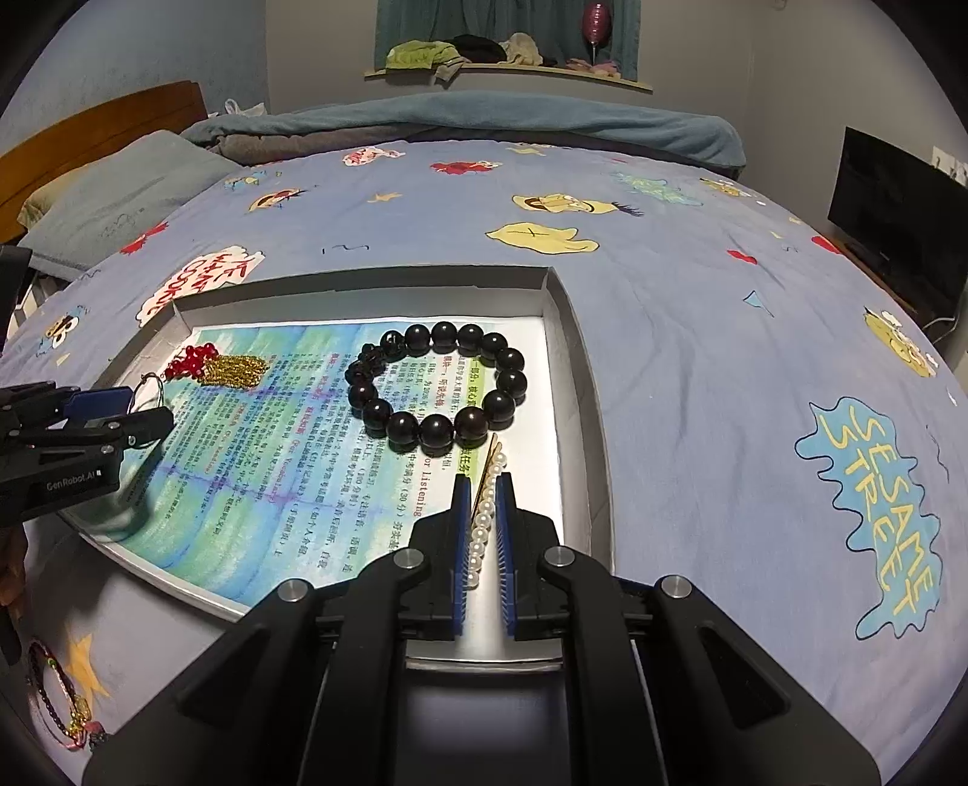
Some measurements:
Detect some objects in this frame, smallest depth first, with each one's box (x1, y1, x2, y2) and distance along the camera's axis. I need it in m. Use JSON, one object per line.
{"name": "black bead bracelet", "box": [344, 322, 528, 454], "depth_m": 0.151}
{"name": "red bead gold tassel", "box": [164, 343, 269, 389], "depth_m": 0.204}
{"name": "gray shallow box", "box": [92, 265, 613, 669], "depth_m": 0.211}
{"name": "blue blanket", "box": [183, 91, 746, 169], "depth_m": 0.723}

